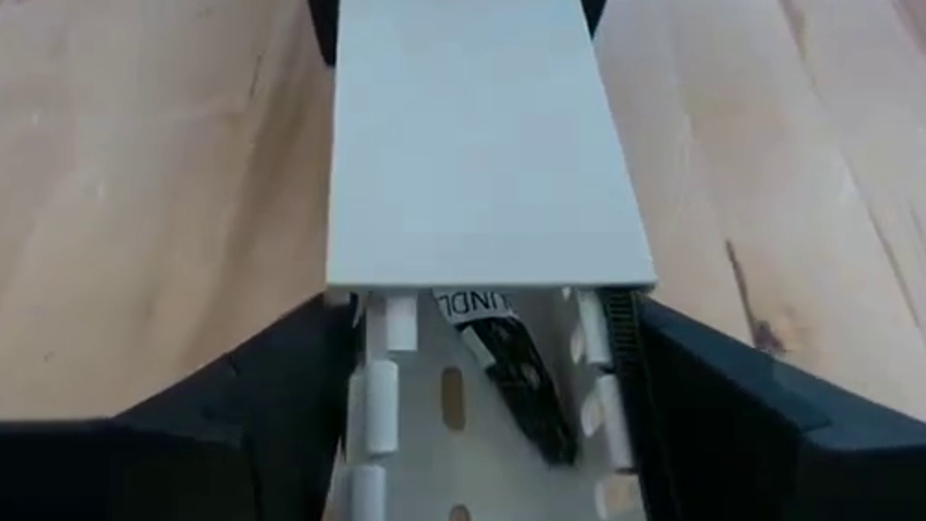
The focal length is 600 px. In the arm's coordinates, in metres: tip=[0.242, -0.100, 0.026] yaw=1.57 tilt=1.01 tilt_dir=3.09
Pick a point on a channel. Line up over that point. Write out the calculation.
Channel: pixel (479, 155)
Where the gripper would land: (463, 320)
Error right in the picture ≈ -0.001 m
Error up in the picture ≈ 0.017 m
Picture right, in the arm's axes = (cos(yaw), sin(yaw)) = (cos(1.57), sin(1.57)) = (0.001, 1.000)
Picture up, in the arm's axes = (-sin(yaw), cos(yaw)) = (-1.000, 0.001)
Move = error right · picture right + error up · picture up = -0.001 · (0.001, 1.000) + 0.017 · (-1.000, 0.001) = (-0.017, -0.001) m
Target = tip + move = (0.242, -0.100) + (-0.017, -0.001) = (0.225, -0.101) m
Length of the move = √((-0.017)² + (-0.001)²) = 0.017 m
Already lined up (within 0.02 m)? 0.017 < 0.02, so yes
